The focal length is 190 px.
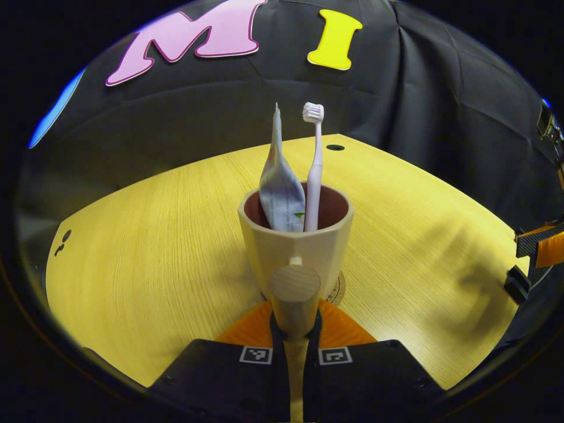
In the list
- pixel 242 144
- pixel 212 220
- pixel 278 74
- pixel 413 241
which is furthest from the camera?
pixel 242 144

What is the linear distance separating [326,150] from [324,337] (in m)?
0.479

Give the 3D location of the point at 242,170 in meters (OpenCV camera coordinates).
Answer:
(-0.086, -0.102, 0.393)

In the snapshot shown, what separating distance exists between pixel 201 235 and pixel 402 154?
0.823 metres

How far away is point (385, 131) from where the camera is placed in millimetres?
658

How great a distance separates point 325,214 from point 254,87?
16.63 inches

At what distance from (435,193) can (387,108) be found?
52.9cm

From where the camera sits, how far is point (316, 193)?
0.426ft

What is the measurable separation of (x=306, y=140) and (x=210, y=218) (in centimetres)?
40.2

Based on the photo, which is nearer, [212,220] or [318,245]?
[318,245]

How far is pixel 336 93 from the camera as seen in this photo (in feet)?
1.516

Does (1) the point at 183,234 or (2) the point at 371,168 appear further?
(2) the point at 371,168

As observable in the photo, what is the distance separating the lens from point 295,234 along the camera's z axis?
9.9 cm

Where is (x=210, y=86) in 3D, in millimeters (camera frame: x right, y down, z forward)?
(-173, -326, 317)

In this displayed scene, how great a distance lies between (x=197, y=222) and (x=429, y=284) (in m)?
0.335

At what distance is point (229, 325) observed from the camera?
0.469 feet

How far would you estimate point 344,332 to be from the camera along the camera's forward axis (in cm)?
7.9

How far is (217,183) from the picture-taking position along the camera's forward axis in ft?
1.169

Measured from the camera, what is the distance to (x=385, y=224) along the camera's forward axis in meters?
0.240

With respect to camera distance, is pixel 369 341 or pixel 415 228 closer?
pixel 369 341

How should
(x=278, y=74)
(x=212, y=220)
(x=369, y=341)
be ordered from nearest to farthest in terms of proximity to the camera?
(x=369, y=341) < (x=212, y=220) < (x=278, y=74)

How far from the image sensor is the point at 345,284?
17.4 centimetres

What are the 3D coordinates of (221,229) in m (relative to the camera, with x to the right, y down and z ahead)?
(-0.086, 0.028, 0.256)
